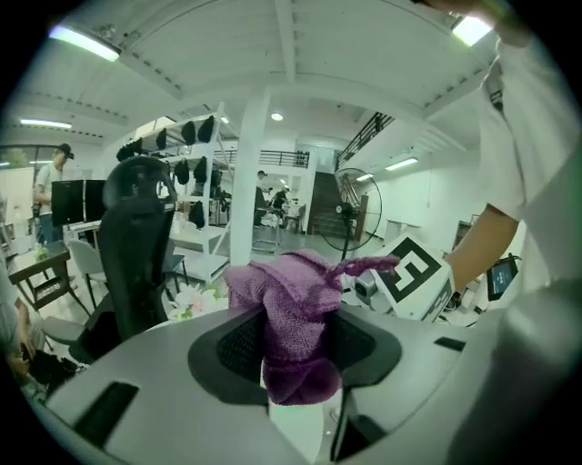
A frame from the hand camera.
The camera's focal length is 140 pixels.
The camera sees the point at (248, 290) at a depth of 9.7cm.
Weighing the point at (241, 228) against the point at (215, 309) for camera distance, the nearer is the point at (215, 309).
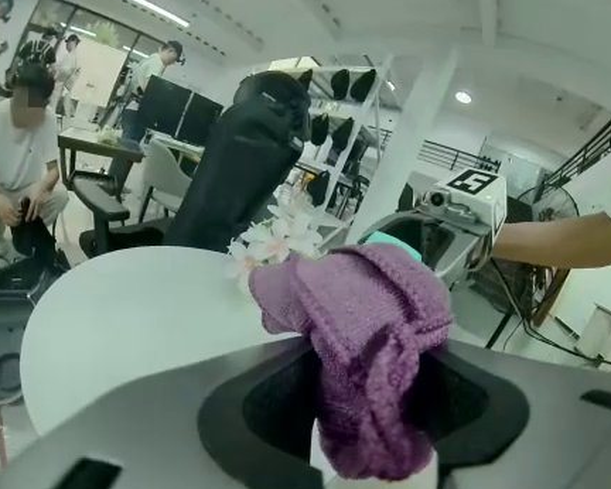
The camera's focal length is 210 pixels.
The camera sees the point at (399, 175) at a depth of 166.6cm.
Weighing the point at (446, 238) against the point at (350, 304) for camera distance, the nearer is the point at (350, 304).
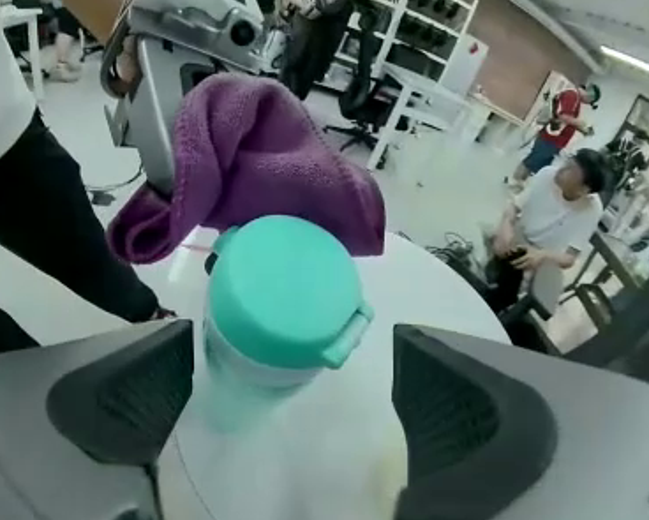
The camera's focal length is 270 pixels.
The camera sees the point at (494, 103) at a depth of 407.9cm.
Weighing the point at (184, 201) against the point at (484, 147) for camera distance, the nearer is the point at (184, 201).
